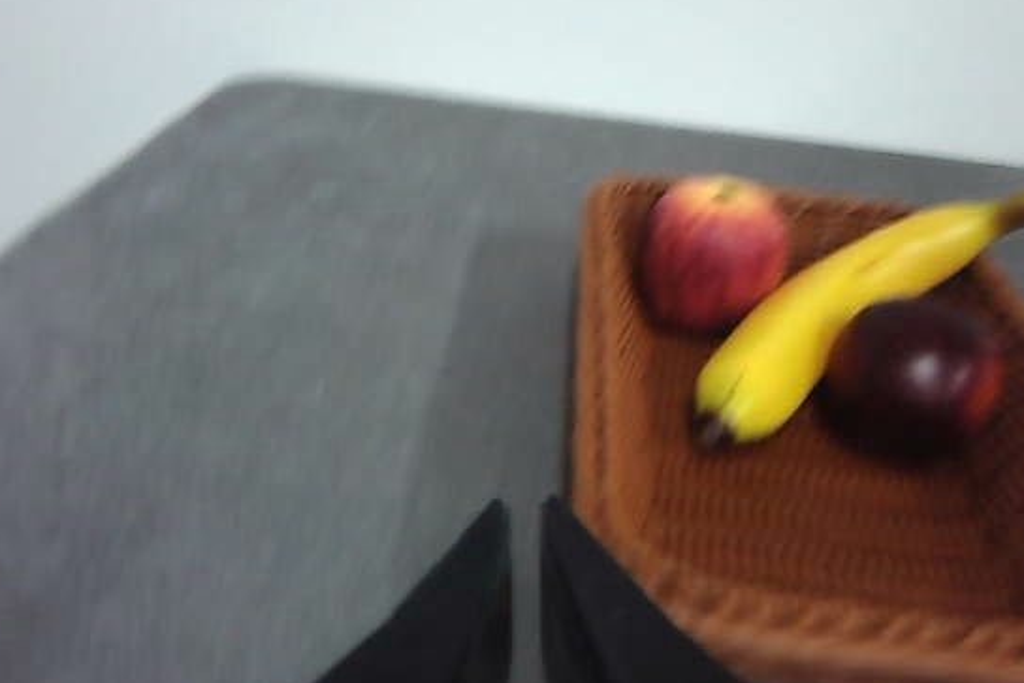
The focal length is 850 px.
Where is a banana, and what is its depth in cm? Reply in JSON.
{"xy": [768, 364], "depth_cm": 34.5}
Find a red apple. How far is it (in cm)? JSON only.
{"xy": [714, 241], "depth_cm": 38.3}
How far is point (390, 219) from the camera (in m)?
0.516
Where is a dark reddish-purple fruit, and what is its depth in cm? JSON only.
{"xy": [915, 373], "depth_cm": 32.6}
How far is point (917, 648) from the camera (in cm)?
21.5
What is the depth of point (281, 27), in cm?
68.7
